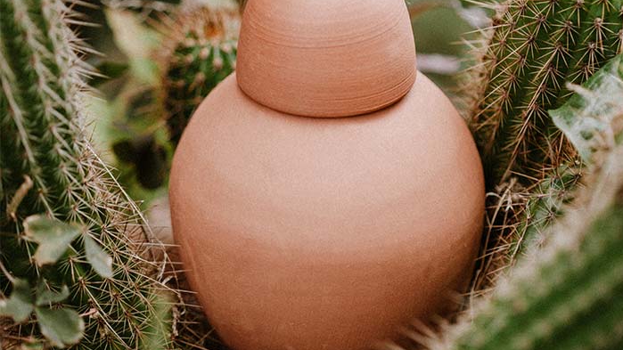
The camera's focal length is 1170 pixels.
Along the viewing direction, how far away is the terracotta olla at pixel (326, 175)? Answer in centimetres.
~59.8 centimetres.
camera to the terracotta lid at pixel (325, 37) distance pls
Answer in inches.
~23.6 inches.
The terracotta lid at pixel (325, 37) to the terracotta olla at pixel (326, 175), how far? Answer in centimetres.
~7.0 centimetres.
